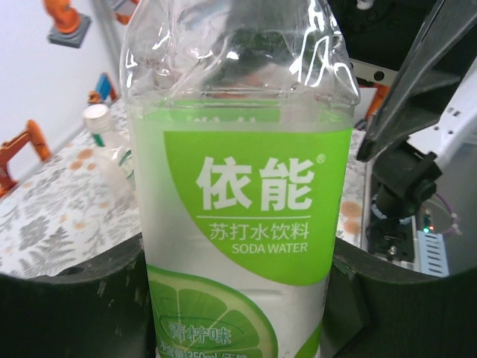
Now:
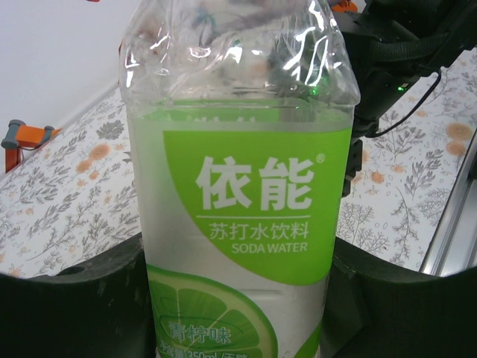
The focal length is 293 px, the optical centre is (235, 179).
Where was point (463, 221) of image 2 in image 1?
hidden
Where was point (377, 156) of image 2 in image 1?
hidden
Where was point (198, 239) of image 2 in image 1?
moved
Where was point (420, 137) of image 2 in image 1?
hidden
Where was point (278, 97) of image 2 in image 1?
moved
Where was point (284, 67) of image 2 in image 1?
moved
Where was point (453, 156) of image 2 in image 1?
[352, 236]
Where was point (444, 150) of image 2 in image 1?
[343, 230]
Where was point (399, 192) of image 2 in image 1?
hidden
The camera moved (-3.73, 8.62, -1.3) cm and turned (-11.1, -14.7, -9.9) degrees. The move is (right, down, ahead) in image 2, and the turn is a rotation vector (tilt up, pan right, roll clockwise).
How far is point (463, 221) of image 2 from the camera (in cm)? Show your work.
Match in image 1: hidden, so can't triangulate
Estimated depth ≈ 40.5 cm
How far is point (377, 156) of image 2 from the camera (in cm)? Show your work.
Match in image 1: hidden, so can't triangulate
Estimated depth ≈ 48.6 cm
